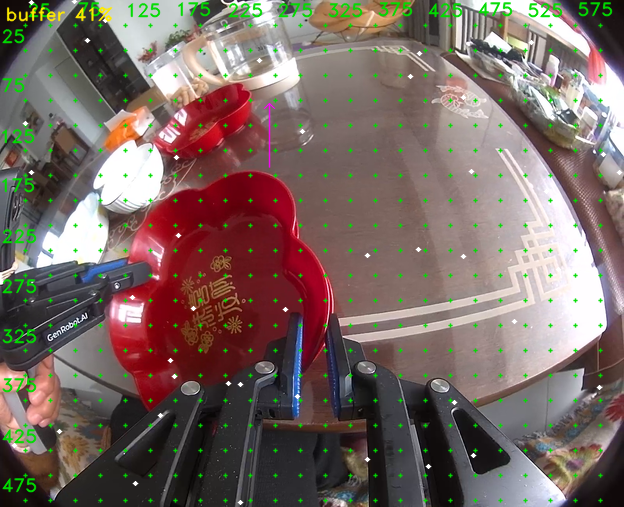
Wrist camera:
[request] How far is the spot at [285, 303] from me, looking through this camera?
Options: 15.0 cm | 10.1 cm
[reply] 15.0 cm
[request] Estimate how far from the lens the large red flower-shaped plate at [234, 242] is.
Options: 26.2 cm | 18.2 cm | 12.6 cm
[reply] 18.2 cm
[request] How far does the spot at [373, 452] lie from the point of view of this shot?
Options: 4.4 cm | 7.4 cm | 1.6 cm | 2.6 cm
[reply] 4.4 cm
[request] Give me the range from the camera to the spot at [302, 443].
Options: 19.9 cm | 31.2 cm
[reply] 19.9 cm
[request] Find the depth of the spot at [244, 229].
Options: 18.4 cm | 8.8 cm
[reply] 18.4 cm
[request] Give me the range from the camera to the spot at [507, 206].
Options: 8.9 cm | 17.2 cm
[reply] 17.2 cm
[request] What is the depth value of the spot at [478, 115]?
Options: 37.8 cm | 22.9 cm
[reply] 22.9 cm
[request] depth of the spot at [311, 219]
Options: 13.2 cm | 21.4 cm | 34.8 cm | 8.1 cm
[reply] 21.4 cm
